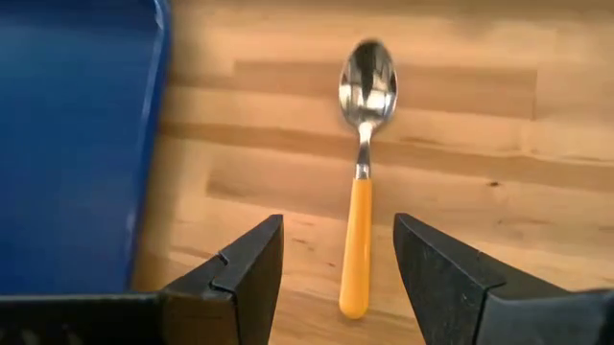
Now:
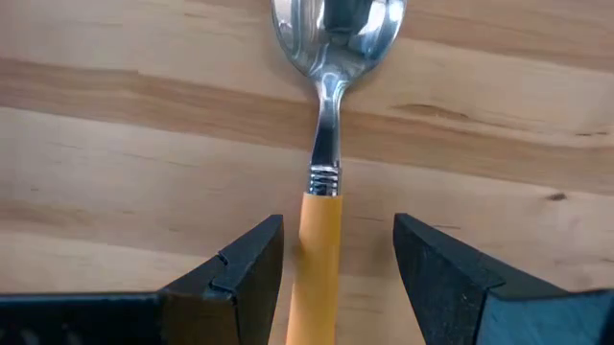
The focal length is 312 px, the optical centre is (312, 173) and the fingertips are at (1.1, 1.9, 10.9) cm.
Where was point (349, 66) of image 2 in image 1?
[374, 120]
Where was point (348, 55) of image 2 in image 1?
[373, 115]
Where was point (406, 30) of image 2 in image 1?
[402, 103]
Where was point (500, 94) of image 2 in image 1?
[454, 131]
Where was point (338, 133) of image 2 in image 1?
[369, 151]
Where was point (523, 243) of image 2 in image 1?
[476, 211]
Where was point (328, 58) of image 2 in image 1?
[364, 117]
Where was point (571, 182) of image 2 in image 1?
[500, 176]
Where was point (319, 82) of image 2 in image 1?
[360, 128]
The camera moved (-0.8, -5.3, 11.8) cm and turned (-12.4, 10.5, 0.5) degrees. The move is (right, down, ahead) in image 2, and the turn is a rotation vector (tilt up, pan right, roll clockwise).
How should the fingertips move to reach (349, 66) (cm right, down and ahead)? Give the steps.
In image 1: (374, 120)
Lens distortion: small
With the camera's turn undone = (374, 120) rotated by (12.4, -10.5, -0.5) degrees = (317, 48)
Disparity in x = 317 - 349 = -32 px
Pixels from centre = 317 - 312 = 5 px
Depth = (focal length * move right - pixels from centre * move ahead) / disparity = (312 * (-0.8) - 5 * 11.8) / (-32) = (-249.6 - 59) / (-32) = -308.6 / (-32) = 9.6 cm
Right of the camera = (x - centre x) * depth / focal length = (349 - 312) * 9.6 / 312 = 1.1 cm
Down from the camera = (y - centre y) * depth / focal length = (66 - 173) * 9.6 / 312 = -3.3 cm
Offset = (right, down, depth) - fingertips = (1.1, -3.3, 9.6) - (1.1, 1.9, 10.9) = (0.0, -5.2, -1.3) cm
Would closing now pinch that exact spot? no
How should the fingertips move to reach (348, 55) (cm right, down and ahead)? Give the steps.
In image 1: (373, 115)
Lens distortion: small
With the camera's turn undone = (373, 115) rotated by (12.4, -10.5, -0.5) degrees = (316, 42)
Disparity in x = 316 - 348 = -32 px
Pixels from centre = 316 - 312 = 4 px
Depth = (focal length * move right - pixels from centre * move ahead) / disparity = (312 * (-0.8) - 4 * 11.8) / (-32) = (-249.6 - 47.2) / (-32) = -296.8 / (-32) = 9.3 cm
Right of the camera = (x - centre x) * depth / focal length = (348 - 312) * 9.3 / 312 = 1.1 cm
Down from the camera = (y - centre y) * depth / focal length = (55 - 173) * 9.3 / 312 = -3.5 cm
Offset = (right, down, depth) - fingertips = (1.1, -3.5, 9.3) - (1.1, 1.9, 10.9) = (0.0, -5.4, -1.6) cm
Would closing now pinch that exact spot? no
